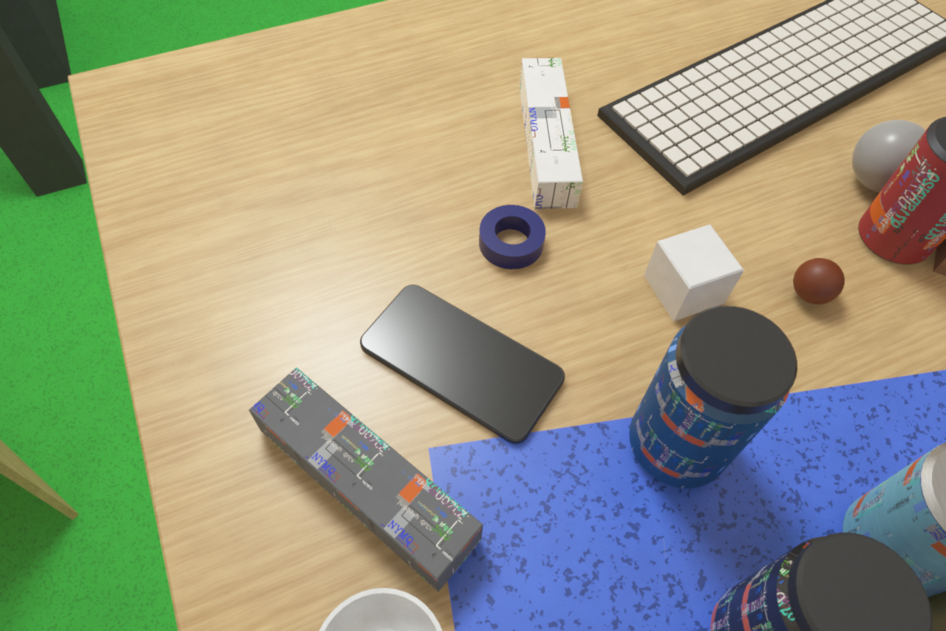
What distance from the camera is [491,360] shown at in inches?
22.58

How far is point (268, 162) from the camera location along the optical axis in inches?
27.37

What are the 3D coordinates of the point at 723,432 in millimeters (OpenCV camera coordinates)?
(153, 72, 437)

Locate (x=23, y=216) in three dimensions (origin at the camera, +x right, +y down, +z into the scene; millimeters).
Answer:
(-1130, -250, 1793)

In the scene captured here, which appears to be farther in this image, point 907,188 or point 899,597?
point 907,188

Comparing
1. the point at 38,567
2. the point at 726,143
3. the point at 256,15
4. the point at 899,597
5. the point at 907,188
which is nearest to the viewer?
the point at 899,597

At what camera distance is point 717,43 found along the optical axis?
80.8 centimetres

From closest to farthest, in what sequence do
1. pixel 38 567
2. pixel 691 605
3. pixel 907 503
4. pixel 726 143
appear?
1. pixel 907 503
2. pixel 691 605
3. pixel 726 143
4. pixel 38 567

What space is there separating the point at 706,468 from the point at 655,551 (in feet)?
0.235

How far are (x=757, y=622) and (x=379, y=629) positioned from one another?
0.767 ft

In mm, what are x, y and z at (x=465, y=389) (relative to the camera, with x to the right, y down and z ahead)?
(-5, 58, 559)

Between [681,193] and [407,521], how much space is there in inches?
16.07

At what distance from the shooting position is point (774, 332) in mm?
436

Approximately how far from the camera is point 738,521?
1.695 ft

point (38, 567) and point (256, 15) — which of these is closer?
point (38, 567)

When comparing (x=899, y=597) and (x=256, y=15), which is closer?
(x=899, y=597)

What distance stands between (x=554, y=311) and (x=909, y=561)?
305mm

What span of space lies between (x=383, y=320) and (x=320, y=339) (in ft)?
0.178

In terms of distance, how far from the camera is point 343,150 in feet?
2.316

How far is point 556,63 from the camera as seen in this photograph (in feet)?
2.383

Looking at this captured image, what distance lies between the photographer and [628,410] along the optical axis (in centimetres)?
56.2

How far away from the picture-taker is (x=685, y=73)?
75.4cm

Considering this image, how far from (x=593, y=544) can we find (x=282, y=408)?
24.2 centimetres
